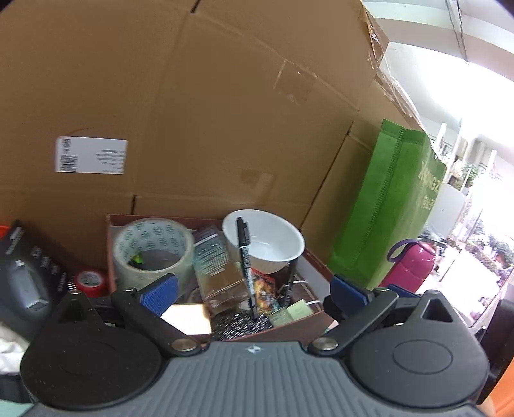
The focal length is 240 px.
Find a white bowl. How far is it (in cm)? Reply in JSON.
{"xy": [277, 242], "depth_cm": 35.0}
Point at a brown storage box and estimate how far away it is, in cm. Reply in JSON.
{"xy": [311, 271], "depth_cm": 34.3}
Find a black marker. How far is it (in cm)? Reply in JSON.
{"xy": [243, 238], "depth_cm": 27.6}
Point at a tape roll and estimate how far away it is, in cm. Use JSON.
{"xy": [90, 281], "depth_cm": 23.8}
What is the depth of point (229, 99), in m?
0.244
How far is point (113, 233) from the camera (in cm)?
23.0
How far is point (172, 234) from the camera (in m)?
0.255
